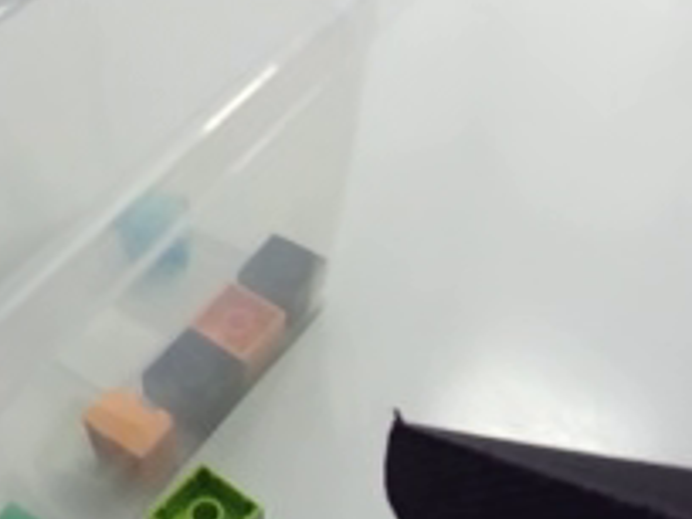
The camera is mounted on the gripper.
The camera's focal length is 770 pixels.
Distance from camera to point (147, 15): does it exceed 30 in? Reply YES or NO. NO
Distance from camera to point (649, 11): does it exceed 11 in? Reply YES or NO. YES
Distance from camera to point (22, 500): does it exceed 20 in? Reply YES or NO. NO
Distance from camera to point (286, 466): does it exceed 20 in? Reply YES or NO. NO
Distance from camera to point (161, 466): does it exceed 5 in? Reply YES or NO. YES
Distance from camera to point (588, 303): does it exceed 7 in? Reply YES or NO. YES
